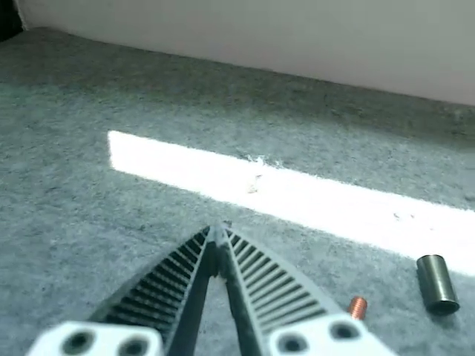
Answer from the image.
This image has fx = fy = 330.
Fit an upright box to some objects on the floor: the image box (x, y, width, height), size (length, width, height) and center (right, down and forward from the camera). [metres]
metal cylinder: [416, 254, 43, 61]; [0.034, 0.019, 0.015]; [0.127, 0.070, 0.219] m

